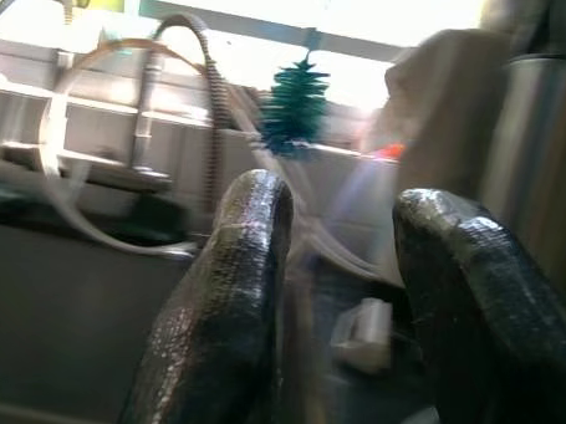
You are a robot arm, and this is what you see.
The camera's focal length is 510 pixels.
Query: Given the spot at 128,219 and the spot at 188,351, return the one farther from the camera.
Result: the spot at 128,219
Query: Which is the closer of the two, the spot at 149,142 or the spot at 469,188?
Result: the spot at 469,188
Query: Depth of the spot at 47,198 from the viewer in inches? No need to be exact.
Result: 22 inches
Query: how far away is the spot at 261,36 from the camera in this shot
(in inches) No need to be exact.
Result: 22 inches
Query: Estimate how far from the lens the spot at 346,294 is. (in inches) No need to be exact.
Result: 19 inches
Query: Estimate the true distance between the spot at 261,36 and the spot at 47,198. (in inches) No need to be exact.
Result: 12 inches
